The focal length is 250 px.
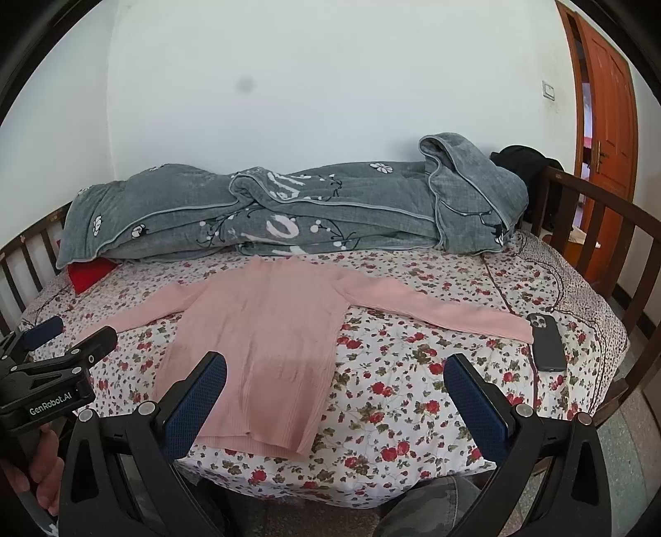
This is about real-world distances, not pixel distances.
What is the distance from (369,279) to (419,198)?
30.8 centimetres

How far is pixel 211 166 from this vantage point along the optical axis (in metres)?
0.917

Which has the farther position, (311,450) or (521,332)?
(521,332)

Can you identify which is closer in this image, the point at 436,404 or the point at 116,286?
the point at 436,404

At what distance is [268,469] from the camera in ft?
0.876

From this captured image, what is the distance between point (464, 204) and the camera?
2.090 feet

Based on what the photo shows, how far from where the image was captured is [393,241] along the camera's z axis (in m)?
0.725

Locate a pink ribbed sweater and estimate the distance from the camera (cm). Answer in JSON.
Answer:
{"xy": [264, 330], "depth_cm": 45.7}

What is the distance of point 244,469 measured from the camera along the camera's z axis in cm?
26.3

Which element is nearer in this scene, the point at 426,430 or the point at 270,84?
the point at 426,430

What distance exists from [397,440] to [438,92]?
3.732 ft

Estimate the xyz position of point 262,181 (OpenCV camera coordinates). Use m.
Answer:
(-0.231, -0.317, 0.747)

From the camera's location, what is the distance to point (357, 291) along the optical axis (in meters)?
0.549

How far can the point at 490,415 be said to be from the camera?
0.066 meters

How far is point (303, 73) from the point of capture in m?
0.742

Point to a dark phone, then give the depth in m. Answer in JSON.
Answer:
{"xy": [547, 340], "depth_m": 0.356}

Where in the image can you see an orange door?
(607, 115)

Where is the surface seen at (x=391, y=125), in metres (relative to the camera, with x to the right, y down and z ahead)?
(0.220, -0.613, 0.850)

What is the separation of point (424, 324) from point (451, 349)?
0.073 metres

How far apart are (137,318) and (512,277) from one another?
0.974 m
